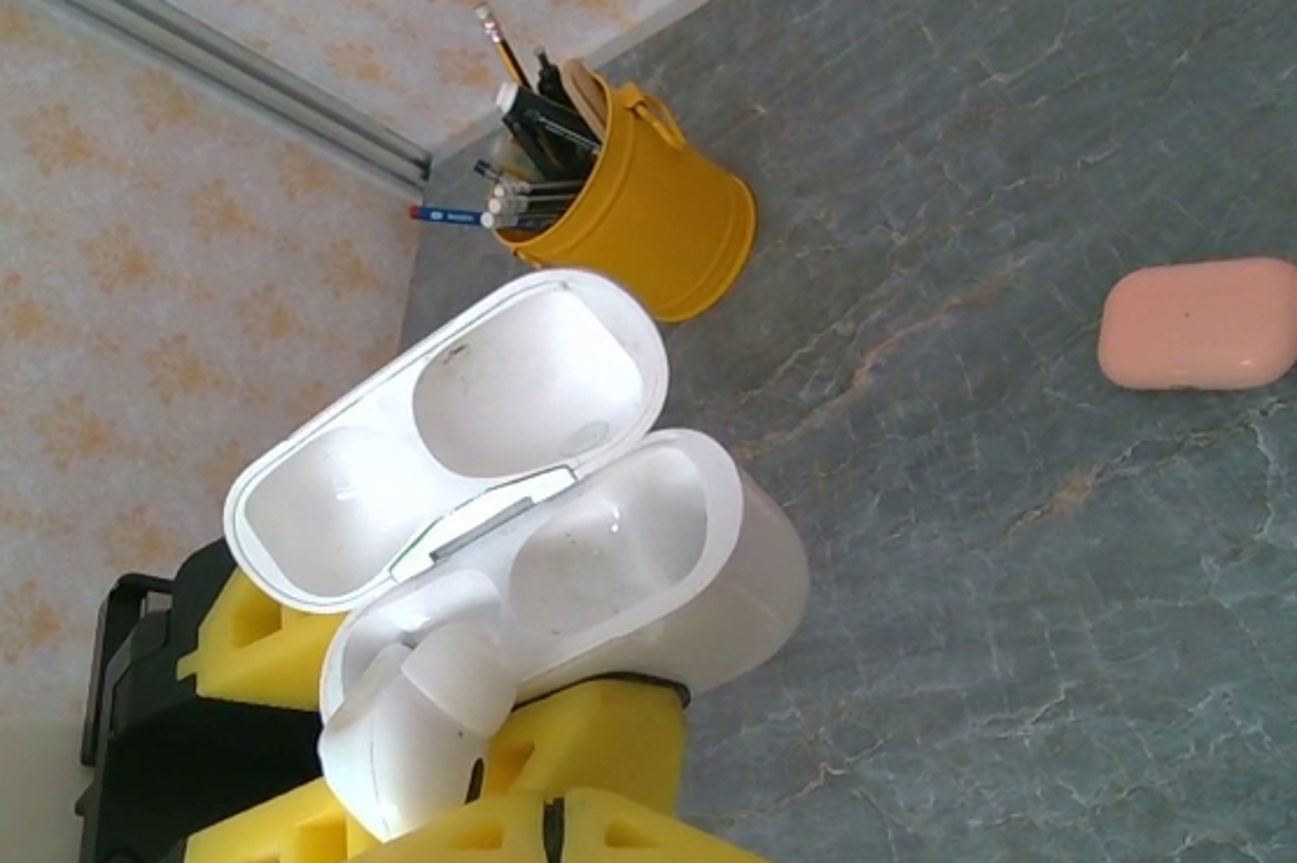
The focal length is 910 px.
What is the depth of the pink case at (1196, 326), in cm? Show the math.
Real size ≈ 4.3 cm
Edge pixels: (1196, 264), (1196, 388)
Size in pixels = 388 - 264 = 124 px
Distance from the camera = focal length × real size / size in pixels = 910 × 4.3 / 124 = 31.6 cm
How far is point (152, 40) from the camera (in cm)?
72.2
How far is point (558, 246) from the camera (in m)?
0.46
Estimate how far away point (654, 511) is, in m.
0.10
